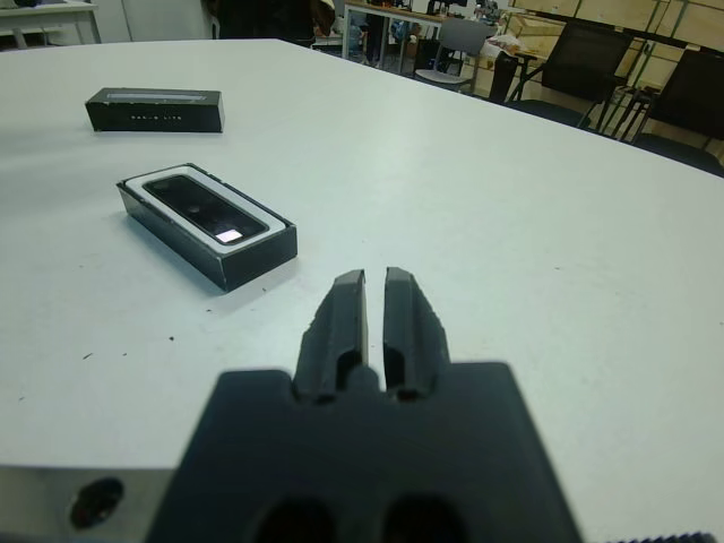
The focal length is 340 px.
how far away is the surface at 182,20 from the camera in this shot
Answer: The surface at 182,20 sits about 260.1 centimetres away.
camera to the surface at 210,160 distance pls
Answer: It's about 29.2 centimetres away.
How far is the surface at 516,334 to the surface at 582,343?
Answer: I'd say 3.6 centimetres.
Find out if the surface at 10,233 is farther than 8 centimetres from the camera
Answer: yes
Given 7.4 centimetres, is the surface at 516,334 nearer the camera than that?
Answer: no
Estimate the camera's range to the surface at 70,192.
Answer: 22.8 centimetres from the camera.
